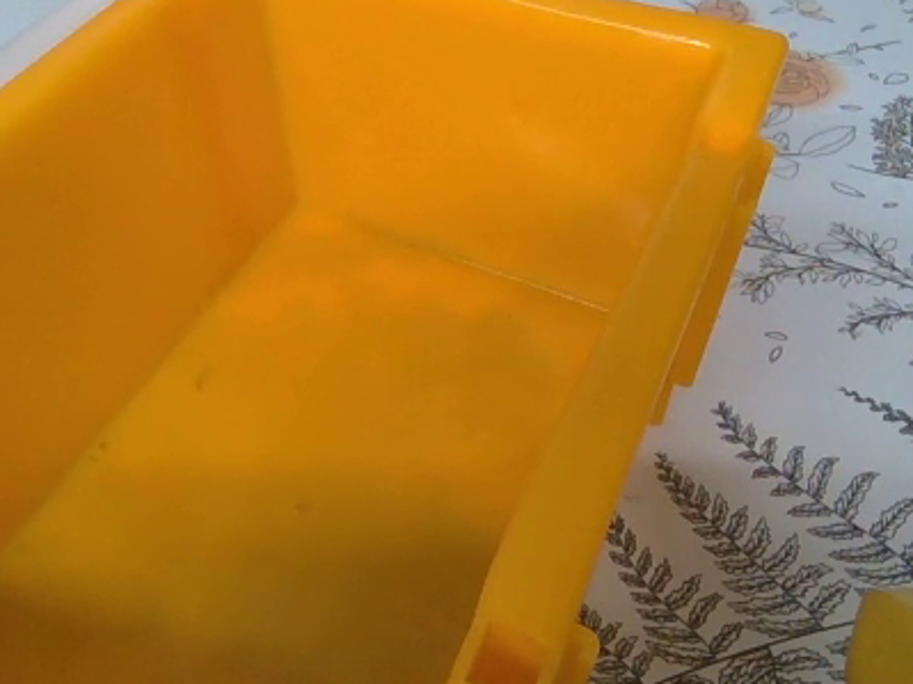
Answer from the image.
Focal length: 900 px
> How far is the orange-yellow bin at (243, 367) in front of your fingers, counting only the direction they point in mm? Reply in plain English.
113 mm forward.
> What is the lateral distance, with direction, from the gripper tips to the orange-yellow bin in mm? Reply in plain English.
36 mm to the left, more or less.
